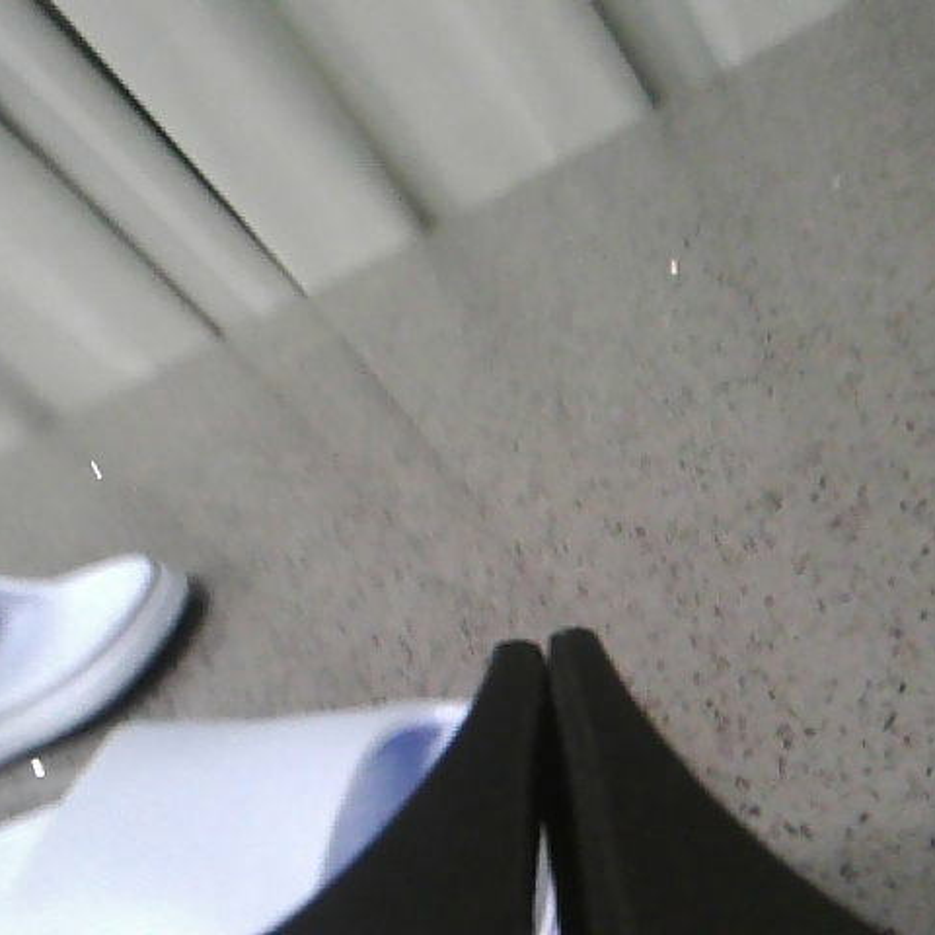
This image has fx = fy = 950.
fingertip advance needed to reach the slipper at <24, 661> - 22.2 cm
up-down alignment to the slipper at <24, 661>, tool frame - down 13.6 cm
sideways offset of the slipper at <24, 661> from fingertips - left 20.0 cm
